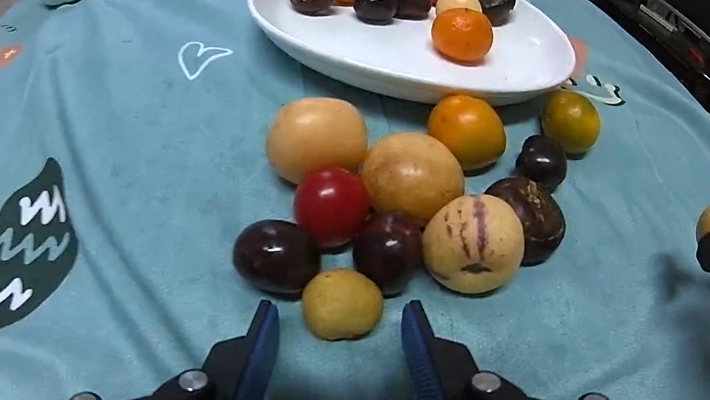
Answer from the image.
Question: If the robot finishes with the bright orange mandarin at pixel (461, 34) and moves on to the shiny red tomato at pixel (331, 207), is its sideways motion in the image to the left or right?
(a) left (b) right
Answer: a

Question: Held up as a printed transparency and seen from its reverse side, which side of the shiny red tomato at pixel (331, 207) would the bright orange mandarin at pixel (461, 34) be on, right or left?
(a) left (b) right
Answer: a

